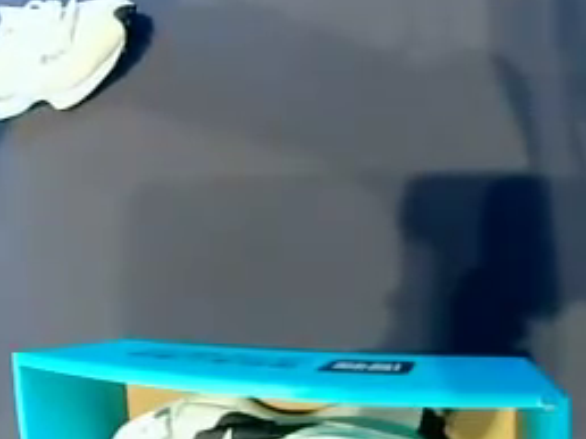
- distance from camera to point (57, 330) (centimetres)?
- Roughly 48 centimetres from the viewpoint.
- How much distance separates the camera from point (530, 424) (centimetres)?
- 26 centimetres, roughly.
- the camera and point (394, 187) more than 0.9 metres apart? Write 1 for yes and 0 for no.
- 0
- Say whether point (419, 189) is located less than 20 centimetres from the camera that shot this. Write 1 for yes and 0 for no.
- 0
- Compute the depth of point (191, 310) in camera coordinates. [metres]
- 0.42 metres from the camera.
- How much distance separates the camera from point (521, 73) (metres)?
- Point (521, 73) sits about 0.35 metres away.
